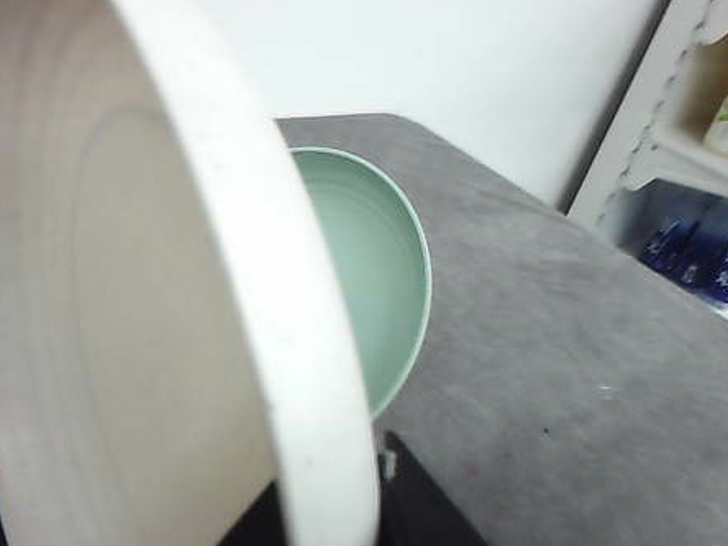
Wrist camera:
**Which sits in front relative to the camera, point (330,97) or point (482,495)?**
point (482,495)

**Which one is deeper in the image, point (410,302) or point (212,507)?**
point (410,302)

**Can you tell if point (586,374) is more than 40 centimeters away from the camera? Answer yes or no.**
yes

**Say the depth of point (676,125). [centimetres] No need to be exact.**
163 centimeters

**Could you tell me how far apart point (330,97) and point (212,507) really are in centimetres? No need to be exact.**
89 centimeters

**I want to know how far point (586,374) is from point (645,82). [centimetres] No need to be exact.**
109 centimeters

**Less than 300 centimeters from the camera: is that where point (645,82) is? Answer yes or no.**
yes

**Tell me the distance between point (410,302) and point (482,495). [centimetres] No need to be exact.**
16 centimeters

